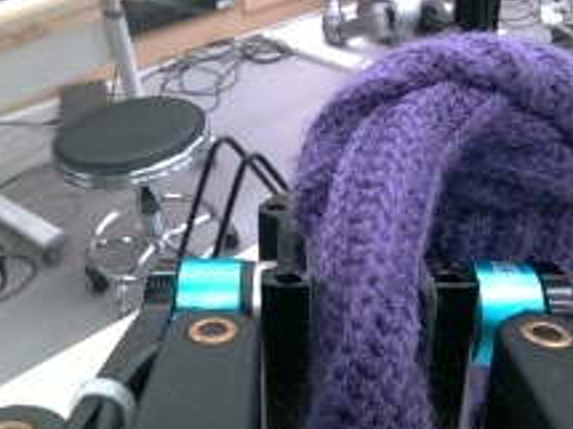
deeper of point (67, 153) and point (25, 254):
point (25, 254)
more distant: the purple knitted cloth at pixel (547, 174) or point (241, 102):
point (241, 102)
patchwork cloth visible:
no
